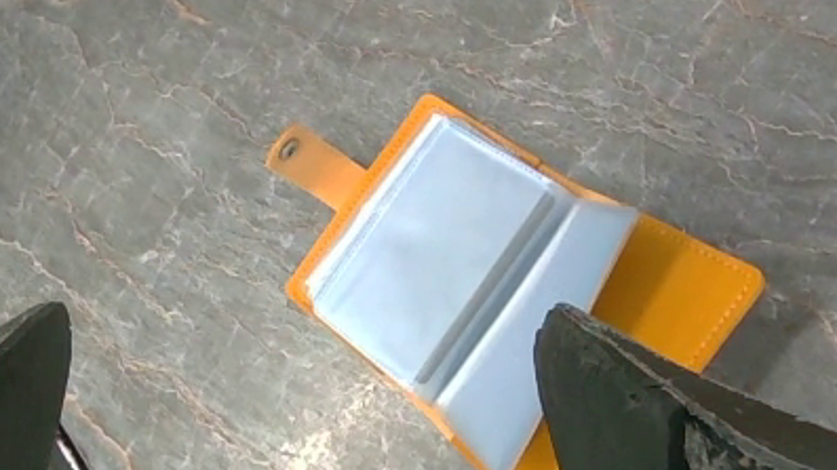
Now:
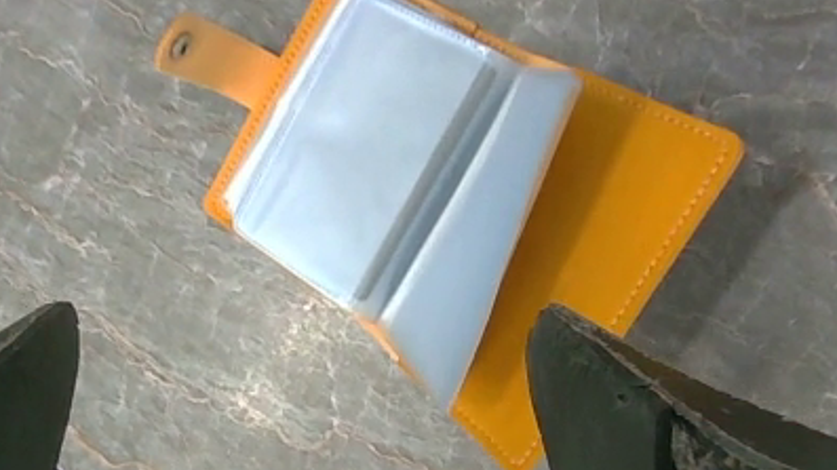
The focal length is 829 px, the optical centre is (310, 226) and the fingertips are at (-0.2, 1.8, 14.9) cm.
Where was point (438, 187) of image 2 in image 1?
[498, 291]
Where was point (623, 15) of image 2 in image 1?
[664, 165]
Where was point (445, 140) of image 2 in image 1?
[507, 253]
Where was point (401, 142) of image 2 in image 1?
[469, 251]
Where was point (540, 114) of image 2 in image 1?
[593, 238]
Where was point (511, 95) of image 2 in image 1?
[568, 221]
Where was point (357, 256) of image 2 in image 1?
[421, 344]
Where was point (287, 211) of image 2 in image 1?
[362, 300]
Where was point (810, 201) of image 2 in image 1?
[818, 335]
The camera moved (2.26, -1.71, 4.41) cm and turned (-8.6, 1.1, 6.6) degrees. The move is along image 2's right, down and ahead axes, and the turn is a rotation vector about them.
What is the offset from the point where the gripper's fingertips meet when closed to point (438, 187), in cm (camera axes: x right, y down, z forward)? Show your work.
In image 1: (498, 291)
Lens distortion: small
Corrected for the turn = (498, 291) rotated by (8.6, -1.1, -6.6) degrees = (481, 145)
Shift in x = 481 − 438 = 43 px
Pixels from centre = 481 − 310 = 171 px
Depth = (focal length × move right − pixels from centre × move ahead) / shift = (829 × 2.26 − 171 × 4.41) / 43 = (1873.54 − 754.11) / 43 = 1119.43 / 43 = 26.0 cm
Right of the camera = (x − centre x) × depth / focal length = (438 − 310) × 26.0 / 829 = 4.0 cm
Down from the camera = (y − centre y) × depth / focal length = (187 − 226) × 26.0 / 829 = -1.2 cm
Offset = (right, down, depth) − fingertips = (4.0, -1.2, 26.0) − (-0.2, 1.8, 14.9) = (4.2, -3.0, 11.1) cm
If I closed now, would that point be between the fingertips? no
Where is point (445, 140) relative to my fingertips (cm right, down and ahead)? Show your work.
In image 1: (507, 253)
Lens distortion: small
Corrected for the turn = (507, 253) rotated by (8.6, -1.1, -6.6) degrees = (486, 106)
Shift in x = 486 − 445 = 41 px
Pixels from centre = 486 − 310 = 176 px
Depth = (focal length × move right − pixels from centre × move ahead) / shift = (829 × 2.26 − 176 × 4.41) / 41 = (1873.54 − 776.16) / 41 = 1097.38 / 41 = 26.8 cm
Right of the camera = (x − centre x) × depth / focal length = (445 − 310) × 26.8 / 829 = 4.4 cm
Down from the camera = (y − centre y) × depth / focal length = (140 − 226) × 26.8 / 829 = -2.8 cm
Offset = (right, down, depth) − fingertips = (4.4, -2.8, 26.8) − (-0.2, 1.8, 14.9) = (4.6, -4.6, 11.9) cm
If I closed now, would that point be between the fingertips? no
